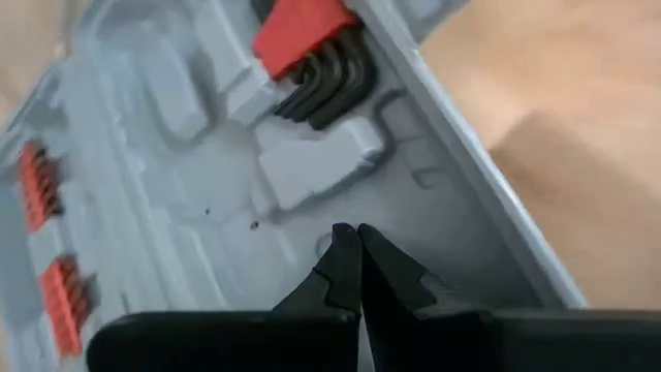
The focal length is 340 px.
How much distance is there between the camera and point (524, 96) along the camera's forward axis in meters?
0.092

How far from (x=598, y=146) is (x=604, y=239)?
0.024 m

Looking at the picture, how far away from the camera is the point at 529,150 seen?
3.61 inches

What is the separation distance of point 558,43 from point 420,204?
2.26 inches

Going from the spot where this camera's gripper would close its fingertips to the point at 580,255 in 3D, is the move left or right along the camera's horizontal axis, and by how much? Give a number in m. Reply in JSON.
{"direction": "right", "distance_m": 0.055}

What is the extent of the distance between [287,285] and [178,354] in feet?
0.327

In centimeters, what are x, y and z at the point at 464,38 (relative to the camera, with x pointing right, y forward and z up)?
(4.0, 10.0, 4.4)

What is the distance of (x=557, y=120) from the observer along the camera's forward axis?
0.089 metres

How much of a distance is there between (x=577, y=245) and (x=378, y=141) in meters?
0.062

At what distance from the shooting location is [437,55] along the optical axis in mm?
103

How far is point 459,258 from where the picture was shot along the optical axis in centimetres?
10.1

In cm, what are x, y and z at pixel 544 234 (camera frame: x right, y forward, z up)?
(5.8, 9.0, -1.3)

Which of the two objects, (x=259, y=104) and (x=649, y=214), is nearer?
(x=649, y=214)

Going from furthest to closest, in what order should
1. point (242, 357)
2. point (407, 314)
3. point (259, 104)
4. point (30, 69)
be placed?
1. point (30, 69)
2. point (259, 104)
3. point (407, 314)
4. point (242, 357)

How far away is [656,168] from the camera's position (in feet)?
0.263

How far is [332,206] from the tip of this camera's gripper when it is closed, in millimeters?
20

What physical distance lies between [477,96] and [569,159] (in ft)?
0.097

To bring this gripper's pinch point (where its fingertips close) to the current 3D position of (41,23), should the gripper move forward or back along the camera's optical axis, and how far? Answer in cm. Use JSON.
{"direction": "forward", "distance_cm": 10.1}

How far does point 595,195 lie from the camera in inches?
3.35

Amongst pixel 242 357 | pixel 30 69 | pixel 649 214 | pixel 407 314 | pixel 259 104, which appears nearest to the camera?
pixel 242 357

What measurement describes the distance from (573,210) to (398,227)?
0.048 m

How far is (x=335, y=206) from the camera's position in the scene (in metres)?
0.122

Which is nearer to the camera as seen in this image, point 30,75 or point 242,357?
point 242,357

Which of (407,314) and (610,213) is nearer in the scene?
(407,314)

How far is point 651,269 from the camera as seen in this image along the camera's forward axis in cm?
8.0

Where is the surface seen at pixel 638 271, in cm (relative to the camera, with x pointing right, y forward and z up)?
(7.6, 8.1, -2.1)

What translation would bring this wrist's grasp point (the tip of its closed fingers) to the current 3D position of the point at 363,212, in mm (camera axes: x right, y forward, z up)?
(1, 7, 10)
